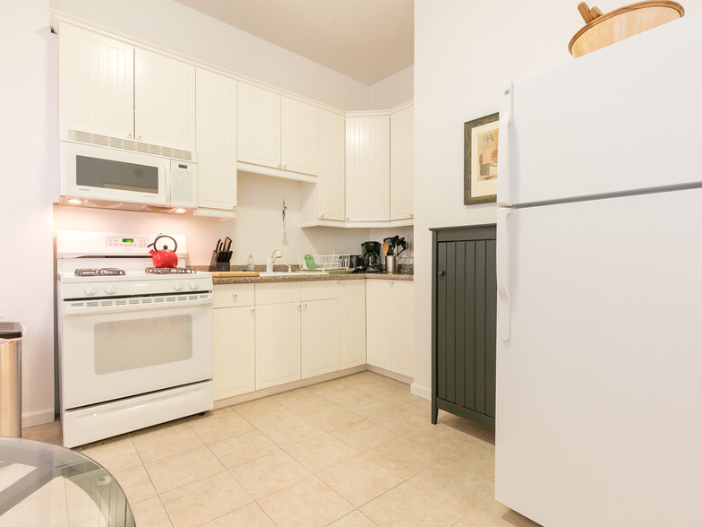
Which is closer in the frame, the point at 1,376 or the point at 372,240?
the point at 1,376

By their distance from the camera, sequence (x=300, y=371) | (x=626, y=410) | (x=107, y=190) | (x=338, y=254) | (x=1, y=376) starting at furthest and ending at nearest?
(x=338, y=254), (x=300, y=371), (x=107, y=190), (x=1, y=376), (x=626, y=410)

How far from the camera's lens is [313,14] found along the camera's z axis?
123 inches

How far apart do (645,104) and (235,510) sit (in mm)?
2089

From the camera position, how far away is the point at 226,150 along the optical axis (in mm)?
2862

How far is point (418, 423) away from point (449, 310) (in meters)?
0.78

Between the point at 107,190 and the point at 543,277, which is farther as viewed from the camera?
the point at 107,190

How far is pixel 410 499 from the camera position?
1.58 m

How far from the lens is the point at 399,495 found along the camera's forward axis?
161cm

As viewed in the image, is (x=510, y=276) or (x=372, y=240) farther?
(x=372, y=240)

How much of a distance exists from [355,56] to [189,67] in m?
1.84

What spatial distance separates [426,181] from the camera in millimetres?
2785

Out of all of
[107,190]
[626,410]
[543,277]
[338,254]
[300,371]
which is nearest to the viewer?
[626,410]

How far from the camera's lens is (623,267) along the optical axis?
1130mm

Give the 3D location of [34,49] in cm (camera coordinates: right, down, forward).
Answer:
(-208, -140, 232)

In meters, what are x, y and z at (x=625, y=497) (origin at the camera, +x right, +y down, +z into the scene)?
(0.85, 0.72, 1.11)

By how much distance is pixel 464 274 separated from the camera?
2.11 metres

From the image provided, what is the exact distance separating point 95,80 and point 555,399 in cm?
308

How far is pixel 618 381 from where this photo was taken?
1.14m

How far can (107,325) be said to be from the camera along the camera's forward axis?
6.70 ft

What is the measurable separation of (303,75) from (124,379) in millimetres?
3306

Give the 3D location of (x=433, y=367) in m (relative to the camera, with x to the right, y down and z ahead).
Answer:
(0.53, 0.67, 2.29)

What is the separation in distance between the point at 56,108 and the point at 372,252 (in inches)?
110
